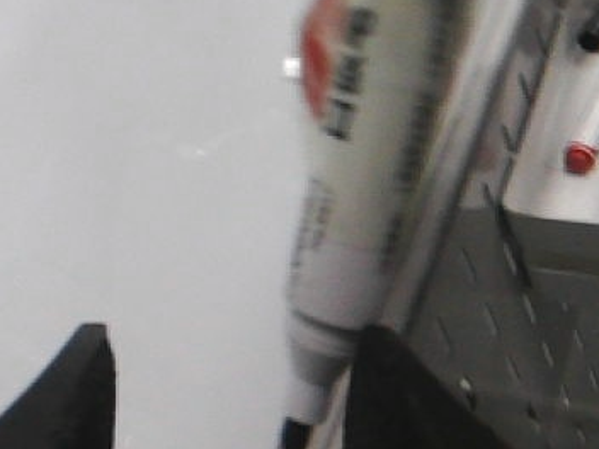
In the actual world, point (x=136, y=138) is how far from point (x=136, y=60)? Answer in inches. Leave out the unit.

1.1

distance point (x=565, y=101) and point (x=62, y=259)
Answer in inches. Leave out the unit.

14.6

Is point (x=565, y=101) or point (x=436, y=439) the nearer one?

point (x=436, y=439)

